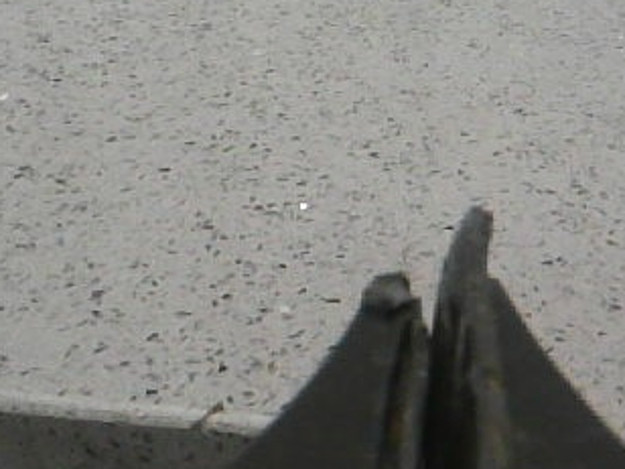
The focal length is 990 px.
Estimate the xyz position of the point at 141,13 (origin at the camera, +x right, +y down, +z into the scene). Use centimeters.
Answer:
(-5.8, -7.5, 34.3)

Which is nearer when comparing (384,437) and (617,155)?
(384,437)

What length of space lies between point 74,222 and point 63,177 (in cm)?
2.0

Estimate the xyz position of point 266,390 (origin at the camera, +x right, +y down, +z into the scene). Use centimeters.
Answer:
(-0.8, 3.0, 20.0)

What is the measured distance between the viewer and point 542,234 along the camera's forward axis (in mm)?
240

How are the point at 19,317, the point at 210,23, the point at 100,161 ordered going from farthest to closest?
the point at 210,23
the point at 100,161
the point at 19,317

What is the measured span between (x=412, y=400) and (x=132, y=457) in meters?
0.110

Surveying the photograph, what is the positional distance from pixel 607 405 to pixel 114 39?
203 mm

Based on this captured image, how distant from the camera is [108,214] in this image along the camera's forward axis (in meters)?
0.248

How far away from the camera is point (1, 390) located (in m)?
0.203

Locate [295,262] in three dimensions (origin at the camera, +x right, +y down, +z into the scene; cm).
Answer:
(-0.4, 0.6, 23.2)

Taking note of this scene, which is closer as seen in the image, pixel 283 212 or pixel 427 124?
pixel 283 212

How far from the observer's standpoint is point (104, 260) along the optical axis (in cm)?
23.4

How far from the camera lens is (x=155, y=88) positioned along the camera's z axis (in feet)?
0.985

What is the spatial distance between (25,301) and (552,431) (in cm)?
16.1

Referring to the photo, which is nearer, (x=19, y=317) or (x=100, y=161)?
(x=19, y=317)

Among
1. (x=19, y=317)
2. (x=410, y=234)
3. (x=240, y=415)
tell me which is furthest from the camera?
(x=410, y=234)

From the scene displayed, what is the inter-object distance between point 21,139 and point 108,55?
0.052 meters

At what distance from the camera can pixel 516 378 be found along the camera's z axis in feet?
0.302

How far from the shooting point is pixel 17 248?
238 millimetres

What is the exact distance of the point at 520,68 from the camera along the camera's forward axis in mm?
314

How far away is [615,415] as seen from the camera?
0.193 meters

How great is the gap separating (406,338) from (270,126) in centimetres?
18.1
